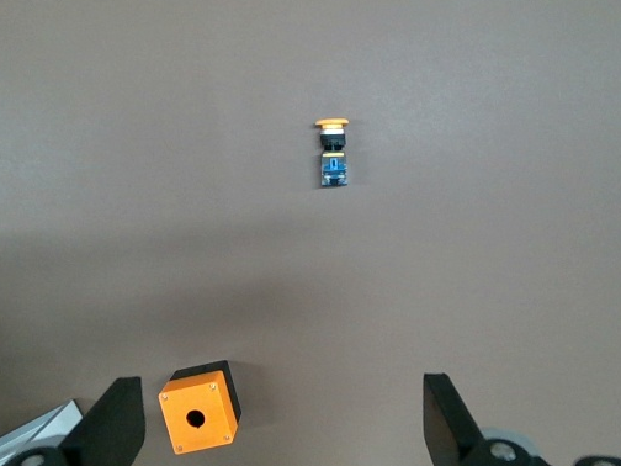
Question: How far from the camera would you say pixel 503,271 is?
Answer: 59.0 cm

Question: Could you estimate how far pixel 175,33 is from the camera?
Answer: 55.9 cm

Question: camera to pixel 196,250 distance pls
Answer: 59.9 cm

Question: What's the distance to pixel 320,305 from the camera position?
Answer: 60.4 cm

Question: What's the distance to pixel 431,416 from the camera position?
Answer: 14.2 cm

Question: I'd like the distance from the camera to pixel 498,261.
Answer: 58.8 cm

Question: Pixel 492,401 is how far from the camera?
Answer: 61.6 cm

